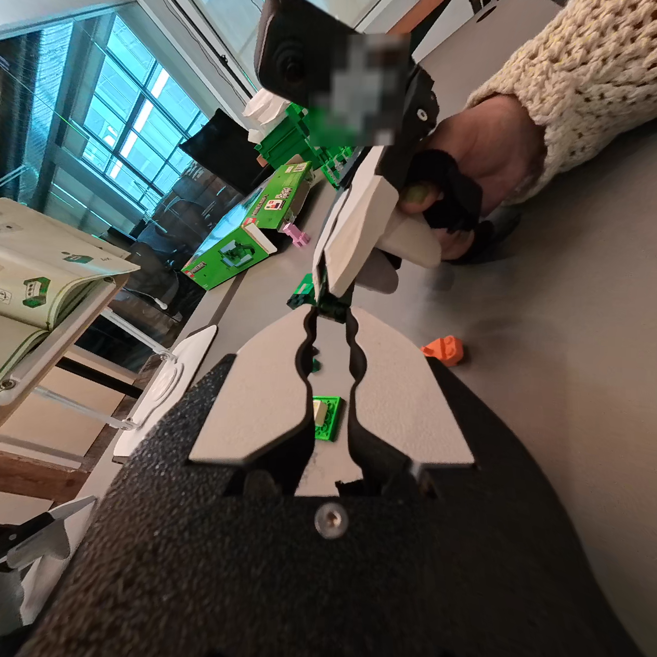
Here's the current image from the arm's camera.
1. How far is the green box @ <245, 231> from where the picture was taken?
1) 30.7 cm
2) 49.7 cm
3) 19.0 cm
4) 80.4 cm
2
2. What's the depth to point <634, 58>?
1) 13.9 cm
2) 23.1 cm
1
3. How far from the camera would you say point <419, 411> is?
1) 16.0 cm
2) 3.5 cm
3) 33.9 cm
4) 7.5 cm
4
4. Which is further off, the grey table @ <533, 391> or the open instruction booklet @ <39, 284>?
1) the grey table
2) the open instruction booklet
2
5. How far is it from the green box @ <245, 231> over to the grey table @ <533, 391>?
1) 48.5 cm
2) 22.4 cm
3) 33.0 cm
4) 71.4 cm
1
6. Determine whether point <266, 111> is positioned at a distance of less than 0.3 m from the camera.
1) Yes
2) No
2
